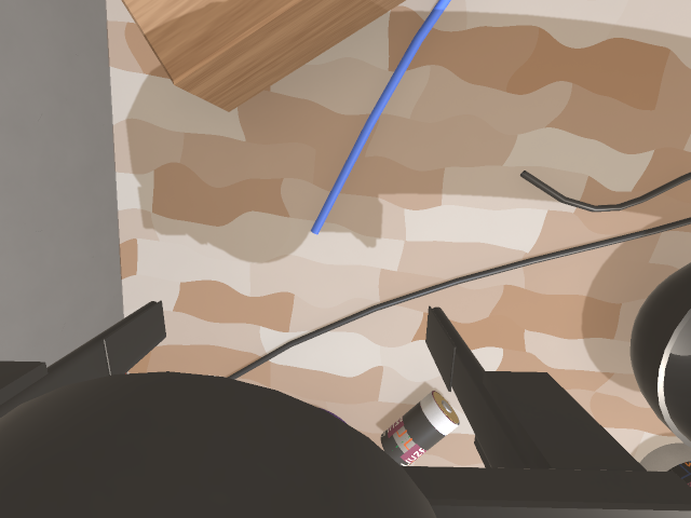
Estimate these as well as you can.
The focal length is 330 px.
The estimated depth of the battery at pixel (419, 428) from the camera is 215 millimetres.
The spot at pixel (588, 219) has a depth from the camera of 201 millimetres.
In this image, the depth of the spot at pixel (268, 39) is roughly 133 millimetres.
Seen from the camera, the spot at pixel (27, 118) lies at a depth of 444 millimetres.
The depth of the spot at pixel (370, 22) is 173 millimetres.
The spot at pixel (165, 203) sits 200 millimetres from the camera.
